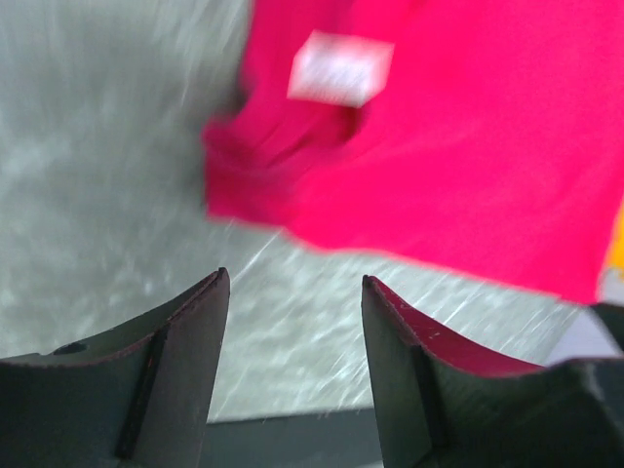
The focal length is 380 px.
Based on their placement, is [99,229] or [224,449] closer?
[99,229]

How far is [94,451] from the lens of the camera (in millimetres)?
64

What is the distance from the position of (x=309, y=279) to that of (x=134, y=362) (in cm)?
23.0

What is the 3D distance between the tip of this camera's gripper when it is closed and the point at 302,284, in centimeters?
14.9

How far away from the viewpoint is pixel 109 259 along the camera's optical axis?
0.208m

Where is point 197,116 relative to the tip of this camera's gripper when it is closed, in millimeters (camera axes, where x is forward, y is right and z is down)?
(48, -53, -80)

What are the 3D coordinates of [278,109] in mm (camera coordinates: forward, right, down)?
(197, -17, -66)

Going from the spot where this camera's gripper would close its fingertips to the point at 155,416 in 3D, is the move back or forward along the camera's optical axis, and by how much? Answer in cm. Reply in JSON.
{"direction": "back", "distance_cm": 6.9}

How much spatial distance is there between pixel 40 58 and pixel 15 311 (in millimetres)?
126

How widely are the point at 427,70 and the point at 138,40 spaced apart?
0.558 feet

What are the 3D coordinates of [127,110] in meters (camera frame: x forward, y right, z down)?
(0.179, -0.087, -0.060)

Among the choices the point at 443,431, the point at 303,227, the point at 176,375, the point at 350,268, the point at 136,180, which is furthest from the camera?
the point at 350,268

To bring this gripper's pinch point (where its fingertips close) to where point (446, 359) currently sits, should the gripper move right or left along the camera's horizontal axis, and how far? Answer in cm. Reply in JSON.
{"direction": "right", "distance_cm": 3.1}

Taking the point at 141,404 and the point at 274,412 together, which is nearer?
the point at 141,404

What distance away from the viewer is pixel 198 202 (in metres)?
0.220

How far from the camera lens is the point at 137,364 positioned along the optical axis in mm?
73

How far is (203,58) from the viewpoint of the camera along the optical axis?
186 millimetres

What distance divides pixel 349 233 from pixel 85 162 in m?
0.174

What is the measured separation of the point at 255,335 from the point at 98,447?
0.773ft

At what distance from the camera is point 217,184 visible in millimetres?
215

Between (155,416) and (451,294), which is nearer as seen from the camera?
(155,416)

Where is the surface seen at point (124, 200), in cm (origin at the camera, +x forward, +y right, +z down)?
(19.7, -9.7, -1.9)

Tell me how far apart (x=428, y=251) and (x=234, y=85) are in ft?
0.742

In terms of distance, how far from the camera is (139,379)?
74 millimetres

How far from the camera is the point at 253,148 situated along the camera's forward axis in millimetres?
200

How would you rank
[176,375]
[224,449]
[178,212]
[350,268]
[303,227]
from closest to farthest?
[176,375], [178,212], [303,227], [350,268], [224,449]

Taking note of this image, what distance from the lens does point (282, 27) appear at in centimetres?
19.4
